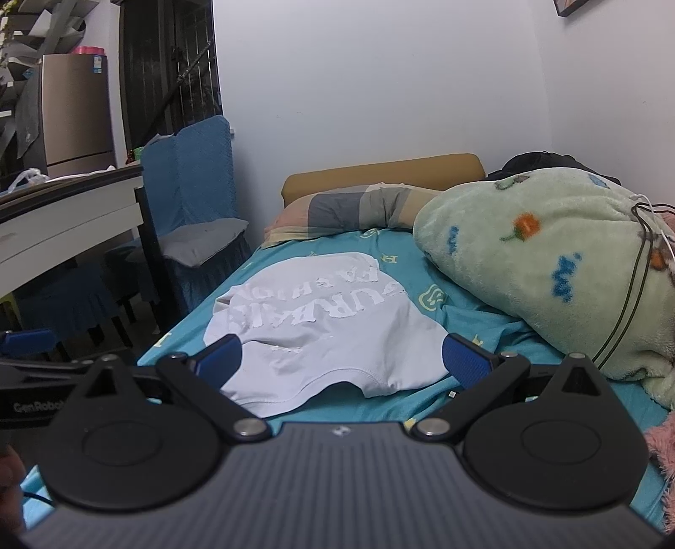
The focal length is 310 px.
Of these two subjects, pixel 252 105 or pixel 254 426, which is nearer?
pixel 254 426

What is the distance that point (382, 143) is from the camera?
4.235 ft

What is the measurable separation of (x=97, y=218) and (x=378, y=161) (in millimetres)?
1115

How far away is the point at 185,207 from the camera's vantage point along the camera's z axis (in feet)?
4.616

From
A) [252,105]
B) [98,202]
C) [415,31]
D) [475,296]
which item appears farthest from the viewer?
[252,105]

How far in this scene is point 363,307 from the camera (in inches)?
19.21

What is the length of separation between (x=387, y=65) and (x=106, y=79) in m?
1.912

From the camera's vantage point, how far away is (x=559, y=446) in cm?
4.2

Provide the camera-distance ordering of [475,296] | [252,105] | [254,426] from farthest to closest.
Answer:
1. [252,105]
2. [475,296]
3. [254,426]

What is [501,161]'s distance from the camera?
119.1cm

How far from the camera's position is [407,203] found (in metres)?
0.931

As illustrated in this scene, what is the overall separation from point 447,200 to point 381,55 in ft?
3.106

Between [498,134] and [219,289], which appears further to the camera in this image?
[498,134]

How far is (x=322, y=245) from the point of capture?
2.955 ft

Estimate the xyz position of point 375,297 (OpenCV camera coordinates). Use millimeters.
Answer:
(54, 61, 508)

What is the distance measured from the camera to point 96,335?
1.235m

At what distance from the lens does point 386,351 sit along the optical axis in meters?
0.365

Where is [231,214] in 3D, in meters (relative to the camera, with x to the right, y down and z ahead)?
(-0.486, -0.198, 1.308)

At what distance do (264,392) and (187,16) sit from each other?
2175 mm

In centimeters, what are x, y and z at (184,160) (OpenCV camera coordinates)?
(-77.1, -48.7, 134.1)

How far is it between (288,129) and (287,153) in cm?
11.4

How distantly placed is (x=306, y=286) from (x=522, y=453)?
0.514 metres

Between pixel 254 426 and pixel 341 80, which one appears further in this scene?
pixel 341 80
